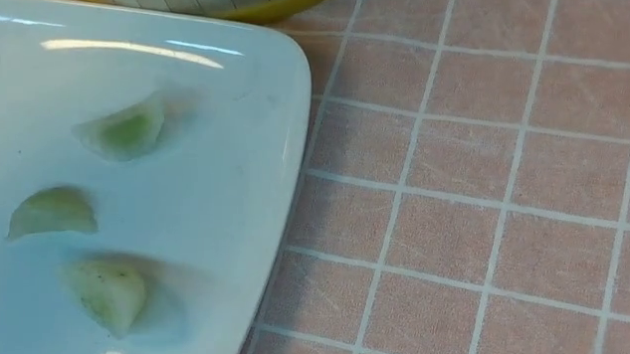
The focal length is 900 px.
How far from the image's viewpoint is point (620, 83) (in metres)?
0.42

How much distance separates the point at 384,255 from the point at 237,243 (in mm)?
70

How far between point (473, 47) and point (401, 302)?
133 millimetres

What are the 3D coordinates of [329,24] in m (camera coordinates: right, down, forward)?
(0.007, -0.079, 0.472)

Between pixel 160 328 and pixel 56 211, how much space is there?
0.09 meters

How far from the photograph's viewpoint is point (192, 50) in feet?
1.56

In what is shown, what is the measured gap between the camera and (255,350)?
404mm

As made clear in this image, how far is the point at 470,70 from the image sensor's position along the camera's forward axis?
0.44 metres

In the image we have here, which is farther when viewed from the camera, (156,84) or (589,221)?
(156,84)

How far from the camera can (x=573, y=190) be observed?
40.3 centimetres

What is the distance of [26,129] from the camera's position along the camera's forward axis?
1.588ft

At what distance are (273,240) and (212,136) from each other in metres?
0.07

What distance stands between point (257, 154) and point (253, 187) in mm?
17

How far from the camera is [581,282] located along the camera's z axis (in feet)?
1.26

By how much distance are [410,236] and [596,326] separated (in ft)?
0.28

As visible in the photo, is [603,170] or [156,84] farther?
[156,84]

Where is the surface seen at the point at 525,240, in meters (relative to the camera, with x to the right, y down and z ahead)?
(0.090, 0.027, 0.398)

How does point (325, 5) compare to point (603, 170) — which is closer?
point (603, 170)

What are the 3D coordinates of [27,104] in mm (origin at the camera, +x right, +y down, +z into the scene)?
(-159, -40, 491)

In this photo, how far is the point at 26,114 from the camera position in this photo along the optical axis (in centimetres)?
48.8

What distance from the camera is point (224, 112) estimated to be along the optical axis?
1.499 feet
